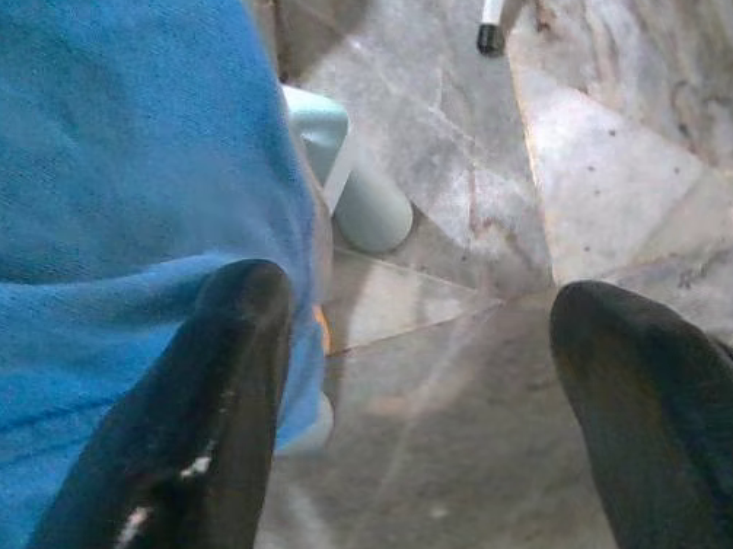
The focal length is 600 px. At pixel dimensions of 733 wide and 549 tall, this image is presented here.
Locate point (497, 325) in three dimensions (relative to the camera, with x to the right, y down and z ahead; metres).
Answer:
(0.159, 0.062, 0.702)

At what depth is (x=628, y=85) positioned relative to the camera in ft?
2.435

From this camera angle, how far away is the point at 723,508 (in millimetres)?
55

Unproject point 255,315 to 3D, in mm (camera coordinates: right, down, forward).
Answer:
(-15, 6, 80)

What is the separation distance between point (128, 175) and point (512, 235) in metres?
0.641

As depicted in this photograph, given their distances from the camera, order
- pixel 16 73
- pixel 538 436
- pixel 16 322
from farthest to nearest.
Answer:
pixel 538 436
pixel 16 73
pixel 16 322

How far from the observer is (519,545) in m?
0.658

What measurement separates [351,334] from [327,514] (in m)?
0.213

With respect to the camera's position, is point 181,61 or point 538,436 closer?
point 181,61

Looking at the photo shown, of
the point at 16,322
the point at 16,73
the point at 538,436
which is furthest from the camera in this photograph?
the point at 538,436

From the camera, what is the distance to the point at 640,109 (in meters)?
0.734

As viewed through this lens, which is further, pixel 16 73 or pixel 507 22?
pixel 507 22

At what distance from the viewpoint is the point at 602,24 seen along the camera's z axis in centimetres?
76.3

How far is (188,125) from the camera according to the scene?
0.134m

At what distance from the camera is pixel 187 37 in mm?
133

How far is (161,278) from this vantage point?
0.104 meters

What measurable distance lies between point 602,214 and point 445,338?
0.250 m

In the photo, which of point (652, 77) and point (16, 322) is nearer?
point (16, 322)

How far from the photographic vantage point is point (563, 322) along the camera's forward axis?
0.329ft

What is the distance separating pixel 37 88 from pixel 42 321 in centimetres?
5.1

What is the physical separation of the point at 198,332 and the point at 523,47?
79.5 cm

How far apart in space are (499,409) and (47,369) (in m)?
0.642

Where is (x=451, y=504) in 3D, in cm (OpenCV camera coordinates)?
(9.8, 26.7, 67.4)
